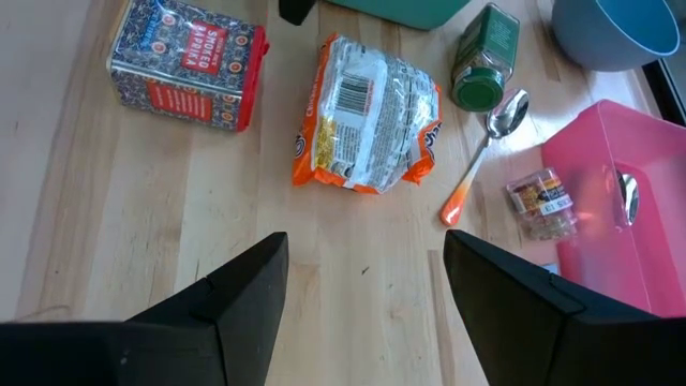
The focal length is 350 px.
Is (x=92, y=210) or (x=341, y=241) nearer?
(x=92, y=210)

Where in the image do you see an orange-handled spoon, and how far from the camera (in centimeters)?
[458,201], 29.6 centimeters

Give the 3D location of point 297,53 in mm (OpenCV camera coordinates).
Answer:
(-37, -116, 294)

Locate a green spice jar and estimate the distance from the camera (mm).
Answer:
(485, 58), 314 mm

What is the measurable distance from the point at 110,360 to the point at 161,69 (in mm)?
202

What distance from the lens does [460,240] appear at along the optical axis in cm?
10.5

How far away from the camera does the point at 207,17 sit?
0.223m

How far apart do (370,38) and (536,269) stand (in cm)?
29.9

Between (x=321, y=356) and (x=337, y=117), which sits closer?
(x=321, y=356)

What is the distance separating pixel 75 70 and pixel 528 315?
0.284 m

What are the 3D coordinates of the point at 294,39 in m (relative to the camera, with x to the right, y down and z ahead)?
(-0.041, -0.129, 0.298)

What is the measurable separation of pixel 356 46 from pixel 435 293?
0.651ft

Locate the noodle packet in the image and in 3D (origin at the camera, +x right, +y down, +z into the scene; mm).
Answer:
[367,112], at (18, -57, 254)

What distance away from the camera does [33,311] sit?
0.179m

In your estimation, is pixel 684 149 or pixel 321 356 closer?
pixel 321 356

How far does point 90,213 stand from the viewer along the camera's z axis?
202mm

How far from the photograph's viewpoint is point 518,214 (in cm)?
32.0

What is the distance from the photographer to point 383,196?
0.905 feet

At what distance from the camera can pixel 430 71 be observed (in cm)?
34.4

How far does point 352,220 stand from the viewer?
0.260 metres
